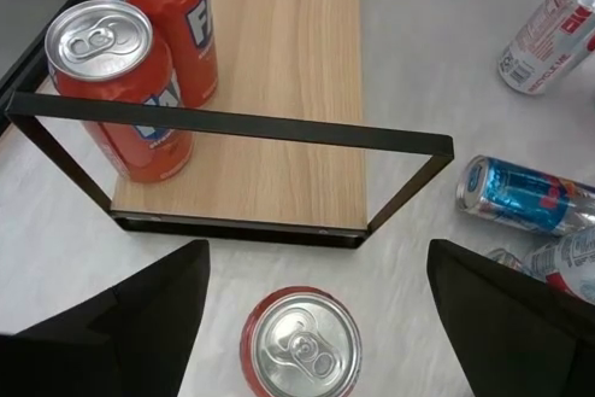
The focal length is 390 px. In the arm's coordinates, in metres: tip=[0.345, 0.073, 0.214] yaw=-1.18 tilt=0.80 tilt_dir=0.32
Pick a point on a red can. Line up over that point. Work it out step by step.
Red can: pixel (300, 346)
Where the gripper would land: (285, 309)
Error right in the picture ≈ 0.007 m
Error up in the picture ≈ -0.017 m
Picture right, in the arm's axes = (cos(yaw), sin(yaw)) = (cos(-1.18), sin(-1.18)) = (0.381, -0.925)
Picture up, in the arm's axes = (-sin(yaw), cos(yaw)) = (0.925, 0.381)
Move = error right × picture right + error up × picture up = 0.007 × (0.381, -0.925) + (-0.017) × (0.925, 0.381) = (-0.013, -0.013) m
Goal = tip + move = (0.345, 0.073) + (-0.013, -0.013) = (0.332, 0.060) m
Length of the move = √((-0.013)² + (-0.013)²) = 0.018 m
Lined up before the move (within 0.02 m)? 0.018 < 0.02, so yes
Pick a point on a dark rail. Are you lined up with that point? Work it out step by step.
Dark rail: pixel (228, 129)
Where the gripper would land: (285, 309)
Error right in the picture ≈ -0.030 m
Error up in the picture ≈ 0.066 m
Picture right, in the arm's axes = (cos(yaw), sin(yaw)) = (cos(-1.18), sin(-1.18)) = (0.381, -0.925)
Picture up, in the arm's axes = (-sin(yaw), cos(yaw)) = (0.925, 0.381)
Move = error right × picture right + error up × picture up = -0.030 × (0.381, -0.925) + 0.066 × (0.925, 0.381) = (0.050, 0.053) m
Goal = tip + move = (0.345, 0.073) + (0.050, 0.053) = (0.395, 0.126) m
Length of the move = √(0.050² + 0.053²) = 0.073 m
Lined up (within 0.02 m)? 0.073 ≥ 0.02, so no
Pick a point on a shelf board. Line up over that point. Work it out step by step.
Shelf board: pixel (276, 75)
Where the gripper would land: (285, 309)
Error right in the picture ≈ -0.002 m
Error up in the picture ≈ 0.214 m
Picture right, in the arm's axes = (cos(yaw), sin(yaw)) = (cos(-1.18), sin(-1.18)) = (0.381, -0.925)
Picture up, in the arm's axes = (-sin(yaw), cos(yaw)) = (0.925, 0.381)
Move = error right × picture right + error up × picture up = -0.002 × (0.381, -0.925) + 0.214 × (0.925, 0.381) = (0.197, 0.083) m
Goal = tip + move = (0.345, 0.073) + (0.197, 0.083) = (0.542, 0.156) m
Length of the move = √(0.197² + 0.083²) = 0.214 m
Lined up before the move (within 0.02 m)? 0.214 ≥ 0.02, so no
